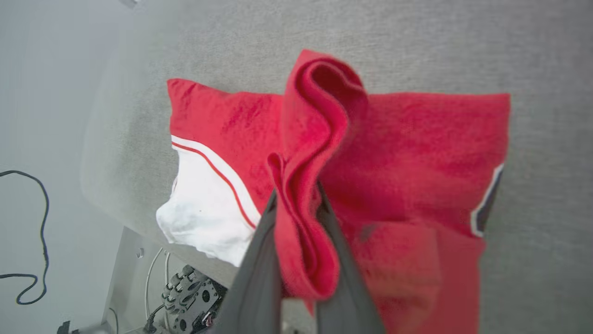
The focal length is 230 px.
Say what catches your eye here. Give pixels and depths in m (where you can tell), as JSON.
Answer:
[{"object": "white sleeve", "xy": [204, 209], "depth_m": 0.215}, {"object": "garment", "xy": [416, 139]}, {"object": "black cable", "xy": [41, 233]}]

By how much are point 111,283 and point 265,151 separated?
1.14 meters

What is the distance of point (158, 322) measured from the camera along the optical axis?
0.69 metres

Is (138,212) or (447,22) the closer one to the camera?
(447,22)

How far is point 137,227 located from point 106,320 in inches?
39.12

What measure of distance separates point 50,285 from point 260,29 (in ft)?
3.65

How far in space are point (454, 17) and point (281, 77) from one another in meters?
0.14

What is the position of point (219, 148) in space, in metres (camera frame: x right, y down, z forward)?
(-0.071, -0.015, 0.214)

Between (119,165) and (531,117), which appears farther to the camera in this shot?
(119,165)

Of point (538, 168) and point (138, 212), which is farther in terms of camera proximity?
point (138, 212)

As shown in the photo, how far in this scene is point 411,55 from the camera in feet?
0.53

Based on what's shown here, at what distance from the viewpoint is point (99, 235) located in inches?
32.67

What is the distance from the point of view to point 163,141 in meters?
0.30

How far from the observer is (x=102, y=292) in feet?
2.83

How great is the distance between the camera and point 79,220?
772mm

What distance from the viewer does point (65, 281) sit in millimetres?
764

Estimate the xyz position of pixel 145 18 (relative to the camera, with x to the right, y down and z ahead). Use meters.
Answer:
(-0.307, -0.299, 0.451)

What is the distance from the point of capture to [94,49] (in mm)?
733
